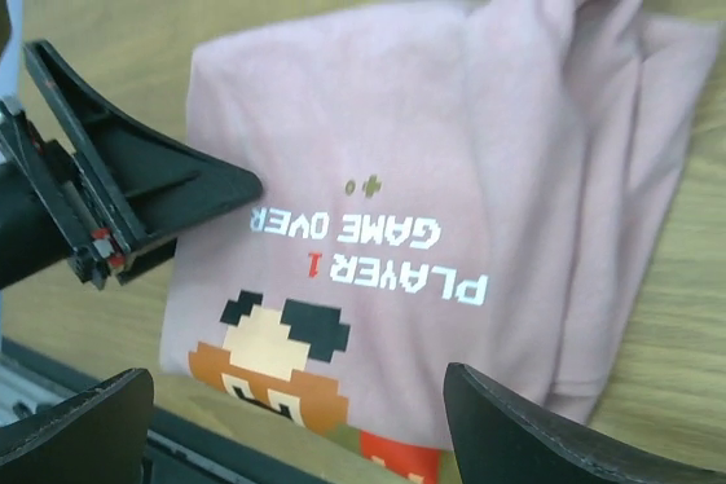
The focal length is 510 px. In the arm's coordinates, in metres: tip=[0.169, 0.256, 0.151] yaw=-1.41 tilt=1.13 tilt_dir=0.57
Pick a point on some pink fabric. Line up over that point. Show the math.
Pink fabric: pixel (514, 126)
Going straight down, the gripper lands at: (475, 373)
Error right in the picture ≈ 0.037 m
Error up in the picture ≈ 0.098 m
Picture right, in the arm's axes = (cos(yaw), sin(yaw)) = (cos(-1.41), sin(-1.41)) = (0.160, -0.987)
Picture up, in the arm's axes = (-sin(yaw), cos(yaw)) = (0.987, 0.160)
Move = error right × picture right + error up × picture up = 0.037 × (0.160, -0.987) + 0.098 × (0.987, 0.160) = (0.103, -0.021) m
Target = tip + move = (0.169, 0.256) + (0.103, -0.021) = (0.272, 0.235) m
Length of the move = √(0.103² + (-0.021)²) = 0.105 m
Lined up already (within 0.02 m)? 0.105 ≥ 0.02, so no
